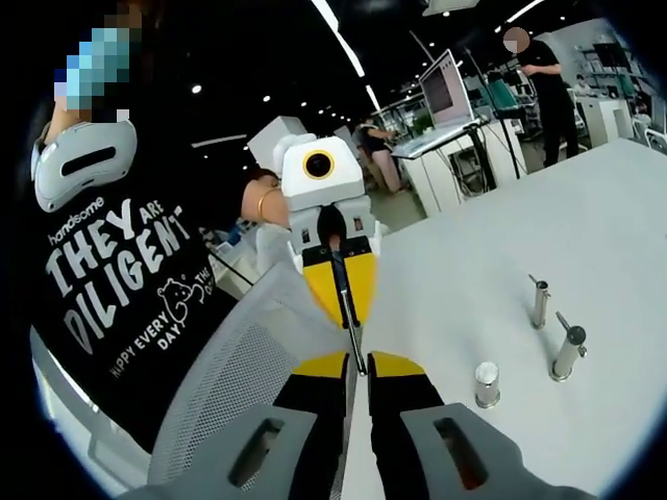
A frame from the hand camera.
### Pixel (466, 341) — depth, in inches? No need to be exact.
~9 inches

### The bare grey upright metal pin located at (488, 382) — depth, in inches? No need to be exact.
~5 inches

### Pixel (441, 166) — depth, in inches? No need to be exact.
~66 inches

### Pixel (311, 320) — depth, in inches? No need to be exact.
~13 inches

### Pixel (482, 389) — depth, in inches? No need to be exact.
~5 inches

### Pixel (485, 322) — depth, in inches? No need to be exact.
~9 inches

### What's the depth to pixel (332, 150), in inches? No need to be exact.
~7 inches

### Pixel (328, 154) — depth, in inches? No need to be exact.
~7 inches

